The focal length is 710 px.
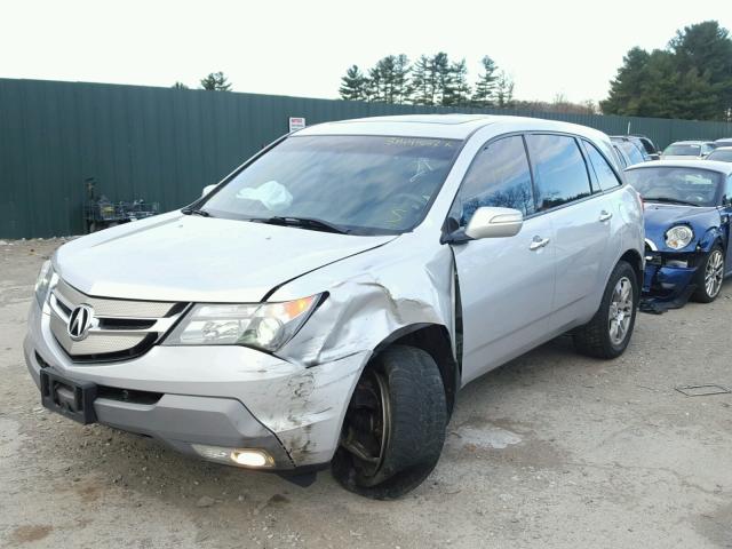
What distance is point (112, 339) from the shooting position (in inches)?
111

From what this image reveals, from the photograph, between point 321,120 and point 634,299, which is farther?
point 321,120

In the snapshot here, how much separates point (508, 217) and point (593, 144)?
2289mm

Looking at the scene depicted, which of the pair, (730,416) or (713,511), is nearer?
(713,511)

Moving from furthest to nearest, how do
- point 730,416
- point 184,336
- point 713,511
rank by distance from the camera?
1. point 730,416
2. point 713,511
3. point 184,336

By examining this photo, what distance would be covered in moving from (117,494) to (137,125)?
10.5 metres

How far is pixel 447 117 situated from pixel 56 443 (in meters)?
3.05

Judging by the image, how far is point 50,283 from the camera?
3.35 m

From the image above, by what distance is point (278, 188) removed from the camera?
161 inches

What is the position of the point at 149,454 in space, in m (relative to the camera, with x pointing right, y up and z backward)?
(-1.14, -0.94, -3.70)

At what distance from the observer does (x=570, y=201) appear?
4.80 m

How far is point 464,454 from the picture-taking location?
3857 mm

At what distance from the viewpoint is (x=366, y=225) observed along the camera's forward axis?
3.55 metres

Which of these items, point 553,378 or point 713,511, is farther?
point 553,378

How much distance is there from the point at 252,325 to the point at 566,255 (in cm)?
257

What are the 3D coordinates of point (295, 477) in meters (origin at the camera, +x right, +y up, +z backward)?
(-0.29, -0.83, -2.89)

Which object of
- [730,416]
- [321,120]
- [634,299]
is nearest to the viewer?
[730,416]

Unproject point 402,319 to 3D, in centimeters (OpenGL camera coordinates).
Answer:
(16, -20, -315)

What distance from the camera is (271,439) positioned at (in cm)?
271

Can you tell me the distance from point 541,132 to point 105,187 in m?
9.61

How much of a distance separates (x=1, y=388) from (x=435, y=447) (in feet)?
10.1

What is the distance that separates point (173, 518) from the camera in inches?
123

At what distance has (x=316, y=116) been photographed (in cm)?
1582
